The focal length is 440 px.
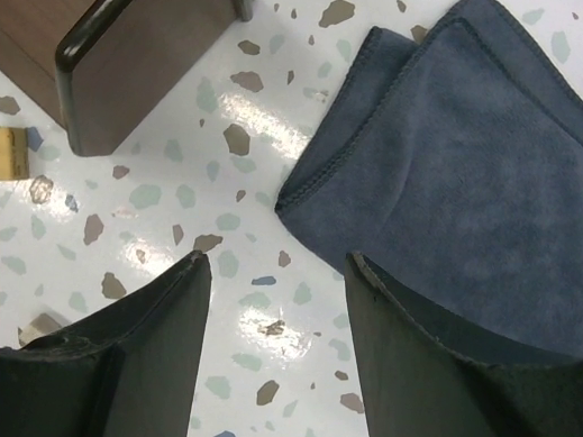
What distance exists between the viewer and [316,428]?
319 mm

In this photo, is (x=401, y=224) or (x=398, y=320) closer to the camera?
(x=398, y=320)

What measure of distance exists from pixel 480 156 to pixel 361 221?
0.293ft

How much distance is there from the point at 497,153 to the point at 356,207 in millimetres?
98

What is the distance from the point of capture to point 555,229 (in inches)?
11.82

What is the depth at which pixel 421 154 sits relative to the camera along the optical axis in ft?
0.931

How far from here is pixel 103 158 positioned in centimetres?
27.8

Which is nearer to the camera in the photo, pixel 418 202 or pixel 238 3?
pixel 238 3

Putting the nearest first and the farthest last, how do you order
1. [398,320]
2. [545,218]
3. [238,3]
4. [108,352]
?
[108,352]
[398,320]
[238,3]
[545,218]

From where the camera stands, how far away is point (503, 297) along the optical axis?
0.305 meters

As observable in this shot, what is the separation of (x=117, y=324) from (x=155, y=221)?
0.212 metres

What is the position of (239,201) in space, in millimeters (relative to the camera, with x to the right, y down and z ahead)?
(-34, -11, 290)

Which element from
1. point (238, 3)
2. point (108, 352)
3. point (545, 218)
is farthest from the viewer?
point (545, 218)

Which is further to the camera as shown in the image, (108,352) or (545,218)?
(545,218)

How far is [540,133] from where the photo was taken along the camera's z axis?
28.8 centimetres

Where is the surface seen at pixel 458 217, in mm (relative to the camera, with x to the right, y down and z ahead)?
(110, -1, 294)

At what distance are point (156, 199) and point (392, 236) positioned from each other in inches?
6.12

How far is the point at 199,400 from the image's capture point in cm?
30.8

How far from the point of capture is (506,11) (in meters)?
0.282

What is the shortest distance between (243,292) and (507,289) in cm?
18.0

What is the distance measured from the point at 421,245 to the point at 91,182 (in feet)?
0.718

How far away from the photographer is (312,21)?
278 millimetres

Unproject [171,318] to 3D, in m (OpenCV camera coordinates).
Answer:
(-0.026, 0.022, 0.097)
